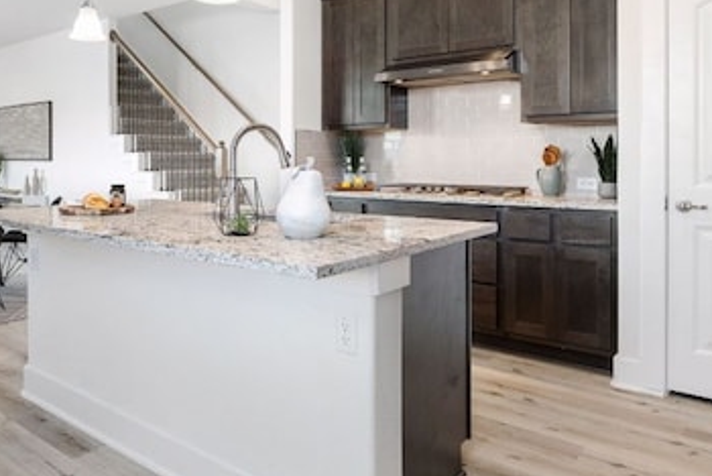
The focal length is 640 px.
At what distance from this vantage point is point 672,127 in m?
3.35

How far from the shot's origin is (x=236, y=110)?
22.6ft

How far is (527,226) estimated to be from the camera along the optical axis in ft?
12.7

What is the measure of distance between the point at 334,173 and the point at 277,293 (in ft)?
10.9

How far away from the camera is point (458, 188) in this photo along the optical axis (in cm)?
474

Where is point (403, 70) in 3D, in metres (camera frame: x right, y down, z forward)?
(0.32, -1.19, 4.56)

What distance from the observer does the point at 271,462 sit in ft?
6.84

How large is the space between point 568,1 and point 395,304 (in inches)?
108

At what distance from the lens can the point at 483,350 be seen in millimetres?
4154

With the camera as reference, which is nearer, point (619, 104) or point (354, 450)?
point (354, 450)

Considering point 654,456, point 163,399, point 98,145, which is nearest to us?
point 163,399

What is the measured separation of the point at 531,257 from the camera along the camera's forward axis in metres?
3.89

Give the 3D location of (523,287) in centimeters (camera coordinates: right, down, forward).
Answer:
(93, 27, 393)

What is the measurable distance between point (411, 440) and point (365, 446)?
0.34 m

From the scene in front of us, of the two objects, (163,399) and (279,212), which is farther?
(163,399)

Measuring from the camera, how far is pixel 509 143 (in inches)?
182

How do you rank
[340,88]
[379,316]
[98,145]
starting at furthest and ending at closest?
[98,145] → [340,88] → [379,316]

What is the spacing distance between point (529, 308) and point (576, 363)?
0.37 metres

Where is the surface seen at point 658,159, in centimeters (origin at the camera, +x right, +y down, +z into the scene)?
(144, -40, 339)

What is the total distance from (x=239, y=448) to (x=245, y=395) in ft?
0.61

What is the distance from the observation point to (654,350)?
3.50 m

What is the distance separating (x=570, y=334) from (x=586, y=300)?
22 centimetres

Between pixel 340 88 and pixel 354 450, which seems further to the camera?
pixel 340 88
